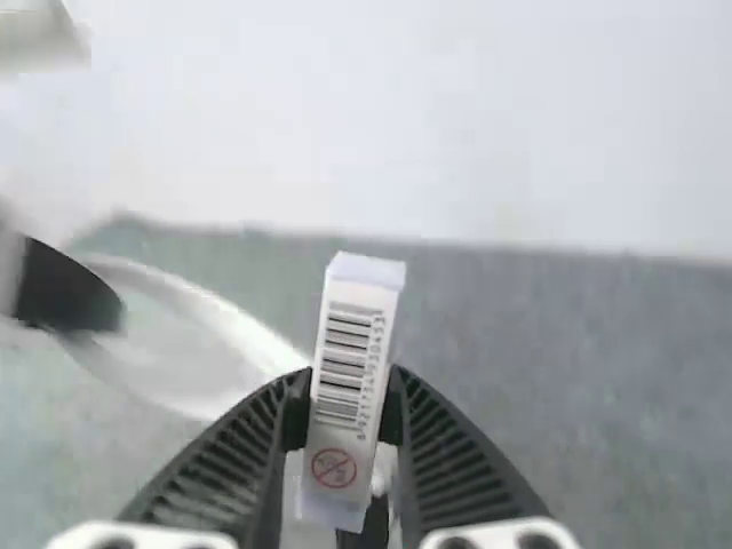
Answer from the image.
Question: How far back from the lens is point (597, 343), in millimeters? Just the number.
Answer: 362

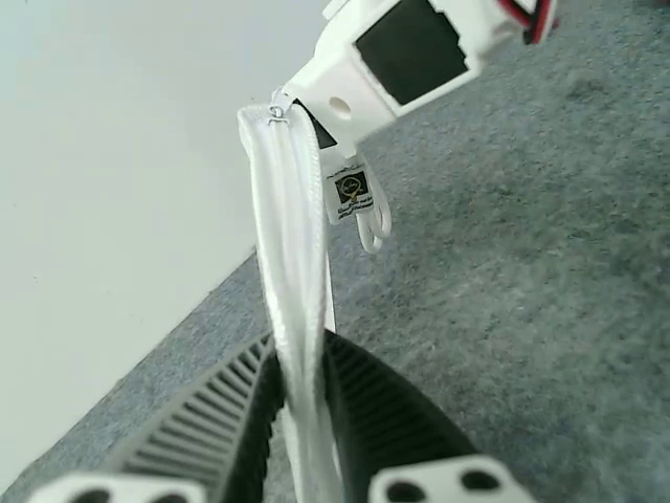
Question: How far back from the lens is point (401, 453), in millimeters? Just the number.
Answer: 84

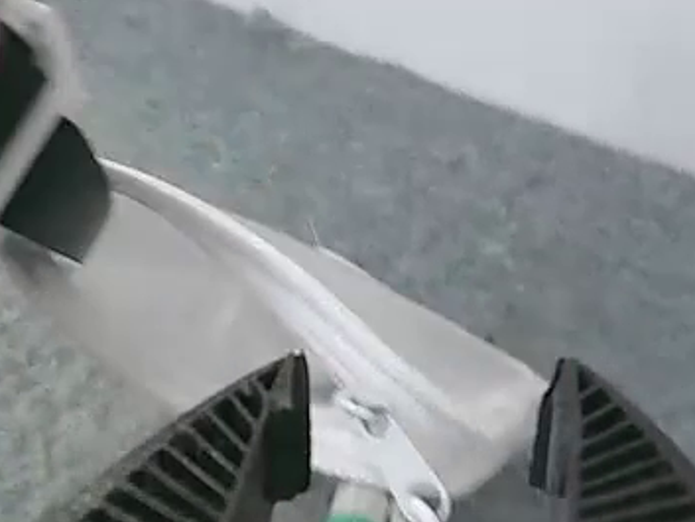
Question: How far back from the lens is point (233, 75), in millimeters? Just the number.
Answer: 511

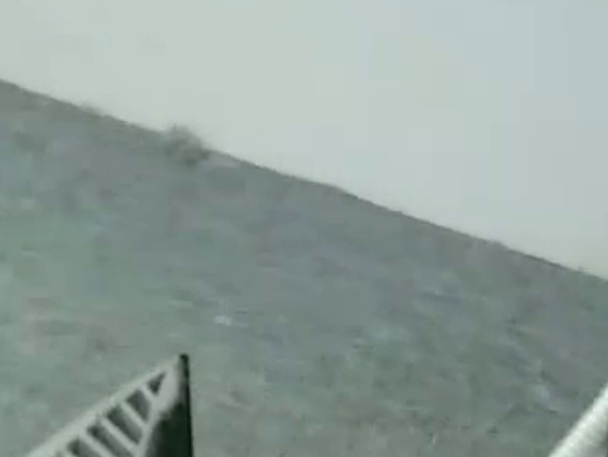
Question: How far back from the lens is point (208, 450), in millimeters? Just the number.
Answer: 315

